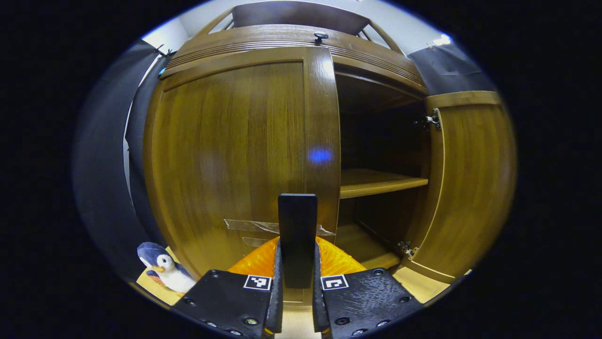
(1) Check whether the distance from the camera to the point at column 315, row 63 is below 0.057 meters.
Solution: no
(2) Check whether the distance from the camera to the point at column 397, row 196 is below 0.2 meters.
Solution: no
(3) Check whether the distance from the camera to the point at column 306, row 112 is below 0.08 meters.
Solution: no
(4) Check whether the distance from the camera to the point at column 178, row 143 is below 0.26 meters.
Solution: yes
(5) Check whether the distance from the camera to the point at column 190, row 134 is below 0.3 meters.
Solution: yes
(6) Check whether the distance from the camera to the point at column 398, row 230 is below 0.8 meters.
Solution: yes
